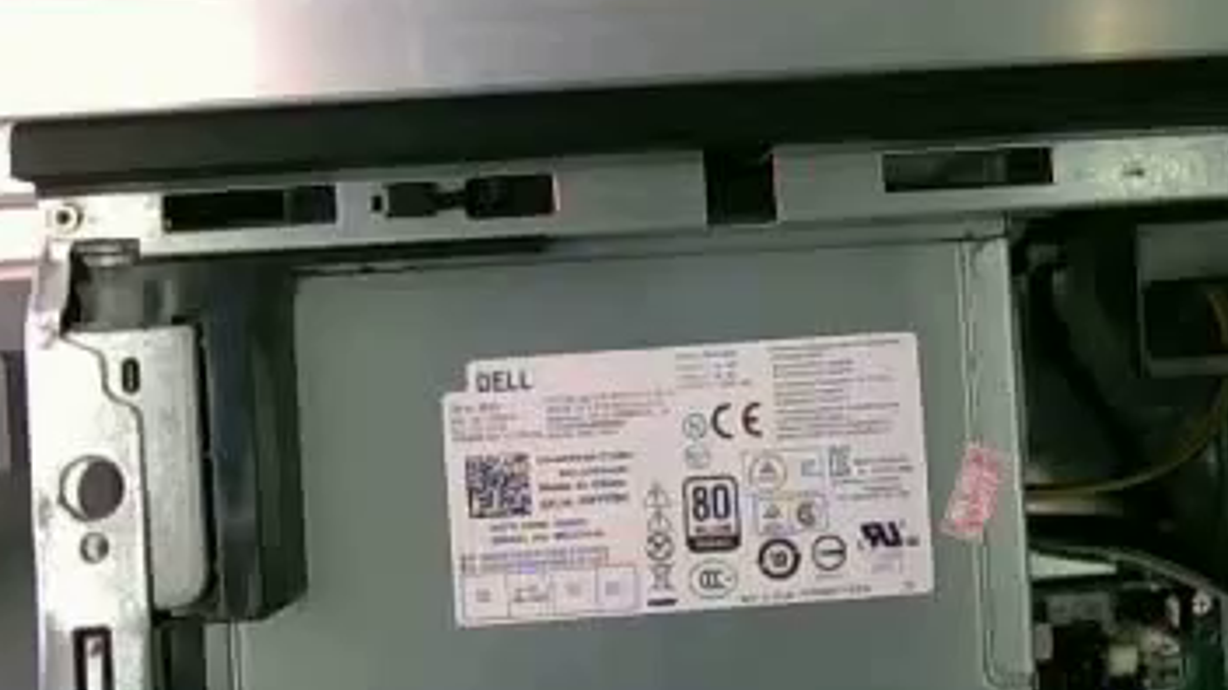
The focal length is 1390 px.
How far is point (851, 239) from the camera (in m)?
0.224
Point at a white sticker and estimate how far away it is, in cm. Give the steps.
Position in the image: (753, 471)
Edges: (447, 495), (926, 463)
Span in pixels = √((926 - 447)² + (495 - 463)²) = 480 px
True span ≈ 7.7 cm
Distance = focal length · true span / span in pixels = 1390 · 7.7 / 480 = 22.3 cm
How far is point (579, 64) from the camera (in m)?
0.383
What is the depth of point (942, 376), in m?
0.225
